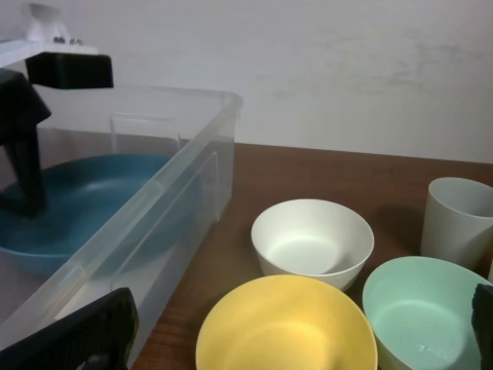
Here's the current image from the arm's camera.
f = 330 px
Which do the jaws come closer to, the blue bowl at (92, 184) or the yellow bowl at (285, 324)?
The yellow bowl
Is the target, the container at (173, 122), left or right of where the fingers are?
Left
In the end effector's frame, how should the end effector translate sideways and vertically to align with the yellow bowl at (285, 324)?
Left by 11 millimeters, then down by 152 millimeters
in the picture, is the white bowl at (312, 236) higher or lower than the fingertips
Higher
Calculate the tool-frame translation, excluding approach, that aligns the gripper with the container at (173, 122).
Left by 176 millimeters, then down by 44 millimeters
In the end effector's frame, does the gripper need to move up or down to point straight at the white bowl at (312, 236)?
Down
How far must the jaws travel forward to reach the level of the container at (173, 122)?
About 384 millimeters
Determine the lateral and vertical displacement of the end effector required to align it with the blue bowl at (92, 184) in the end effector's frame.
Left by 266 millimeters, then down by 107 millimeters
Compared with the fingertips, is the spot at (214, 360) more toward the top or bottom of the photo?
Bottom
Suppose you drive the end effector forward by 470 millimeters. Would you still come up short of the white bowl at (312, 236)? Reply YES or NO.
NO
